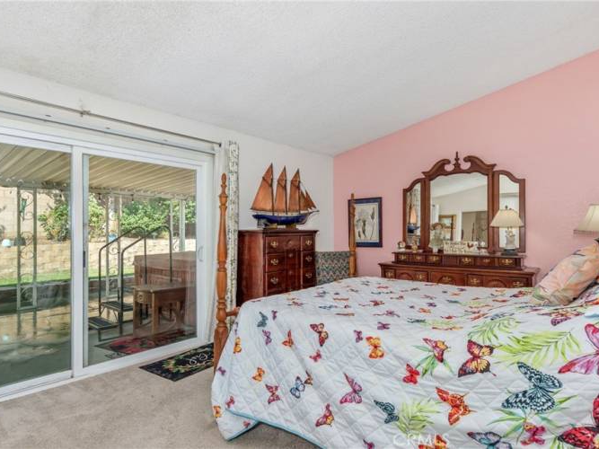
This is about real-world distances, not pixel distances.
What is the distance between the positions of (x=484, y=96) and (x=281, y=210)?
2.70m

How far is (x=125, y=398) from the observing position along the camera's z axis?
253 centimetres

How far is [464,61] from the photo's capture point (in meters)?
3.37

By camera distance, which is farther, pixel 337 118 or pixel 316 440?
pixel 337 118

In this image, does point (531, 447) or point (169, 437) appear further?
point (169, 437)

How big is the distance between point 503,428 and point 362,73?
2838mm

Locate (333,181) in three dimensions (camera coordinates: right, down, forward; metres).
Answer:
(0.52, -0.65, 5.59)

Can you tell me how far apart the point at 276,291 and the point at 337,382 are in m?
2.28

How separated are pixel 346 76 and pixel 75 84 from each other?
2204 millimetres

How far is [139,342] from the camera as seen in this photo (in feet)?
11.2

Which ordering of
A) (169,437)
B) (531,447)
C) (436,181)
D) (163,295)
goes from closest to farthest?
(531,447) < (169,437) < (163,295) < (436,181)

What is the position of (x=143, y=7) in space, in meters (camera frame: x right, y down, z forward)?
(-0.90, -1.25, 2.07)

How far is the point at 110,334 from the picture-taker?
3.27m

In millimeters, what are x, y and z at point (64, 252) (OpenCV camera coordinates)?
(-1900, 228, 2892)

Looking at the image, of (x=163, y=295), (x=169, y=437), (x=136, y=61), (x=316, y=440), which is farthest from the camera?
(x=163, y=295)

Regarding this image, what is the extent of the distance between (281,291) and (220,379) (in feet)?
6.29

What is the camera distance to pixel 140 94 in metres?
3.02

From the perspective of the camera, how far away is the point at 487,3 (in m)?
2.60

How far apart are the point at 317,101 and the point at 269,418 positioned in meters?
2.92

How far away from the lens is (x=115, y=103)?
3026 millimetres

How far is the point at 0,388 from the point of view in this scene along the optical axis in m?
2.53

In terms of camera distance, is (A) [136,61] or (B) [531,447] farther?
(A) [136,61]

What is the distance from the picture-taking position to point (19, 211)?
8.83ft
